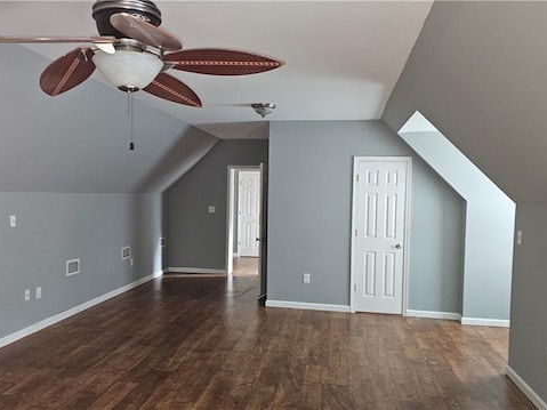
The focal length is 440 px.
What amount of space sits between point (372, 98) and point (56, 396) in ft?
12.5

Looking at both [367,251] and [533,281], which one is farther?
[367,251]

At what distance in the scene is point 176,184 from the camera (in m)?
8.31

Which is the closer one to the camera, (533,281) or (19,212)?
(533,281)

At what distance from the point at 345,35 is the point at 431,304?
408 cm

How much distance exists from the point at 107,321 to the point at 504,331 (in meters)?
4.55

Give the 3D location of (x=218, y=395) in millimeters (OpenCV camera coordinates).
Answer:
(-414, 1435, 3329)

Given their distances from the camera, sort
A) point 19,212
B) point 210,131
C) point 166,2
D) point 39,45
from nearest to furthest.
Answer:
point 166,2
point 39,45
point 19,212
point 210,131

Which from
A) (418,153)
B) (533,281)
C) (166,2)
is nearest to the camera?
(166,2)

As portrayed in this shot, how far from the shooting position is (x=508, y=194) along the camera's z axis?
12.2ft

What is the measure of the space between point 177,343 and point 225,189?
162 inches

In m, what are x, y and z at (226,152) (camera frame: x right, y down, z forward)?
(-0.86, -0.96, 8.12)

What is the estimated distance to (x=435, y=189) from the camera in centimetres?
570

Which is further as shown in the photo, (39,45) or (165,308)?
(165,308)

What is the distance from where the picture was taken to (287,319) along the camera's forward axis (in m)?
5.43

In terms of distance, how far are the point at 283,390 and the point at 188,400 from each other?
2.43ft

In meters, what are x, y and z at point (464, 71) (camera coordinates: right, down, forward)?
(1.06, -0.74, 2.53)

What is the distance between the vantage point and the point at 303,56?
10.3 ft

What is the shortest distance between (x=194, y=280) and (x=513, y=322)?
5.07 meters

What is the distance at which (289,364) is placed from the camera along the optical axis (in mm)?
3981

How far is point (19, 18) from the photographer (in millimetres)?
2476

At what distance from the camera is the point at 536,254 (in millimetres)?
3450

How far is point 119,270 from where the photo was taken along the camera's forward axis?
652cm
